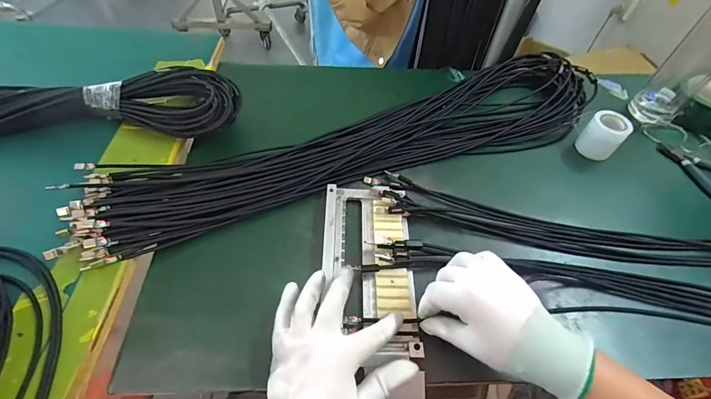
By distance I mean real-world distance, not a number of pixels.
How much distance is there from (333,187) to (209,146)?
0.401m

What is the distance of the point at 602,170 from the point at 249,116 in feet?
2.071

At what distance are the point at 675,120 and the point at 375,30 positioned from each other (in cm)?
55.4

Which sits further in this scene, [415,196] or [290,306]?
[415,196]

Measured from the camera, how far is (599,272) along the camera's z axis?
405 millimetres

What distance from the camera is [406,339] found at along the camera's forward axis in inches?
13.57

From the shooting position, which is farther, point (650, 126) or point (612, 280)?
point (650, 126)

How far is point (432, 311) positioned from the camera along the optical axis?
0.331m

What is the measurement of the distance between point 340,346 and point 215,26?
6.898 feet

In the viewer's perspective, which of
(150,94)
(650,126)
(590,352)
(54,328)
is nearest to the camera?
(590,352)

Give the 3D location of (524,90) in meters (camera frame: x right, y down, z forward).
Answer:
(0.286, -0.184, 0.602)

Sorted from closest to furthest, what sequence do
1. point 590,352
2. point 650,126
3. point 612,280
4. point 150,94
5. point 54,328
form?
point 590,352
point 54,328
point 612,280
point 150,94
point 650,126

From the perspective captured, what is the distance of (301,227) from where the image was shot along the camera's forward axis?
0.415 metres

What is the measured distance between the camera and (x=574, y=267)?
0.410m

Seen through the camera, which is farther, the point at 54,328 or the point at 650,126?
the point at 650,126

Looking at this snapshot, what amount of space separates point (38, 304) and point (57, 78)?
0.407 meters

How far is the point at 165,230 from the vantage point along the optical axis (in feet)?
1.297

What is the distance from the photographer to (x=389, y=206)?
43.2 centimetres

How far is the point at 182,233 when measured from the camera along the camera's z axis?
40.5 cm

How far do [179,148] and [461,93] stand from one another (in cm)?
42.6

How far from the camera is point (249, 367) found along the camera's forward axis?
324 millimetres

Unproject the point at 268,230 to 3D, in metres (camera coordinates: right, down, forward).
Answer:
(-0.102, 0.037, 0.417)

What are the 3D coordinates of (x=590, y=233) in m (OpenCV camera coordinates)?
(0.289, 0.042, 0.437)
